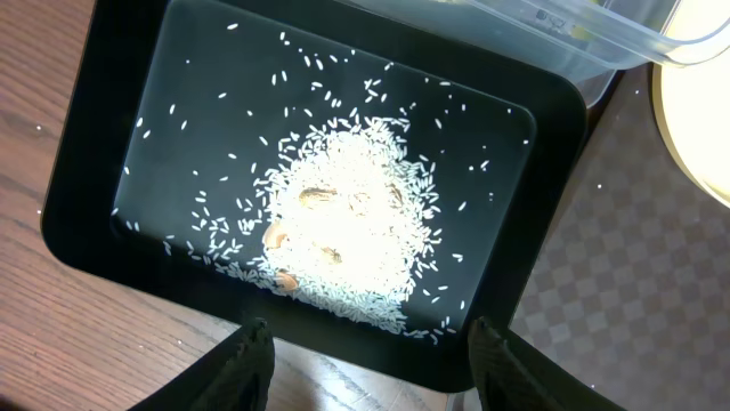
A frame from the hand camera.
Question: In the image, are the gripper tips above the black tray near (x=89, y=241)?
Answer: no

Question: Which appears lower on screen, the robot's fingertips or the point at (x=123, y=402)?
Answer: the point at (x=123, y=402)

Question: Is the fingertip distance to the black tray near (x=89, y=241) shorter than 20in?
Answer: yes

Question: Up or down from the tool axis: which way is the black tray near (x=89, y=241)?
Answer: down

